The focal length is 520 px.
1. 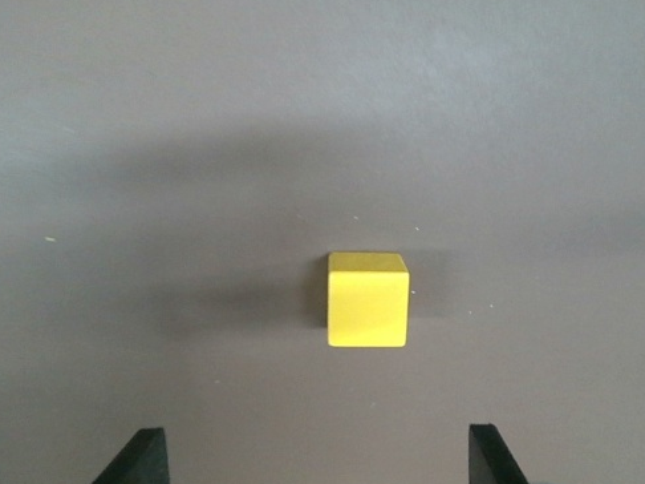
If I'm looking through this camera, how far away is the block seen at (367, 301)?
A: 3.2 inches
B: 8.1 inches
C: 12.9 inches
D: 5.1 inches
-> C
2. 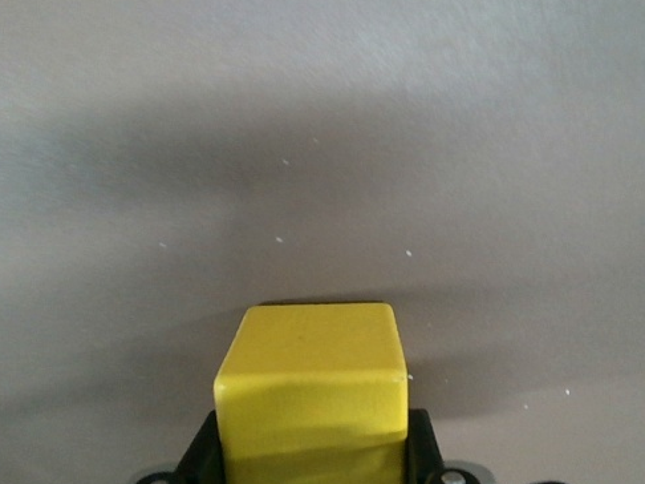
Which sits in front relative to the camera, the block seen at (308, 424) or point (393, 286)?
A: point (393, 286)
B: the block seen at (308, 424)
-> B
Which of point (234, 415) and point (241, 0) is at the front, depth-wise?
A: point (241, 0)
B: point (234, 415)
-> B
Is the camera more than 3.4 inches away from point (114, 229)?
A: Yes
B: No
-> A
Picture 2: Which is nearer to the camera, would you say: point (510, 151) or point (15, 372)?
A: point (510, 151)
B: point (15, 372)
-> A
